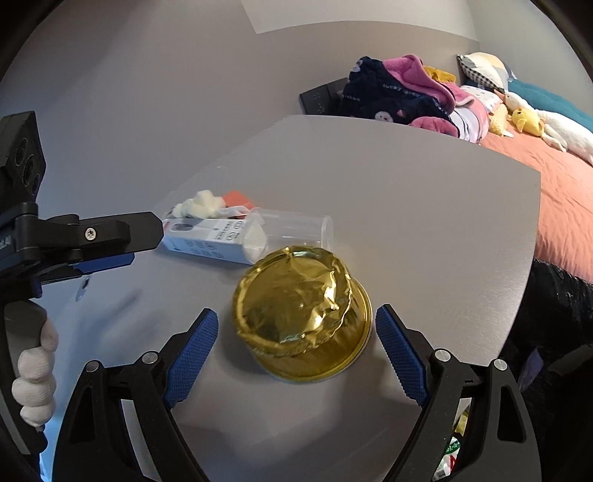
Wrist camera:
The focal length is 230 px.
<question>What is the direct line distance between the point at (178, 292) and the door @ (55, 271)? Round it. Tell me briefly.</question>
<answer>I don't see any door in this image.</answer>
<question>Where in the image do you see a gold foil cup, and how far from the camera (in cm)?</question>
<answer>(302, 315), 10 cm</answer>
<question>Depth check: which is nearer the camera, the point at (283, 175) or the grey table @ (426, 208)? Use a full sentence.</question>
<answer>For the point at (283, 175) versus the grey table @ (426, 208), closer to the camera is the grey table @ (426, 208).</answer>
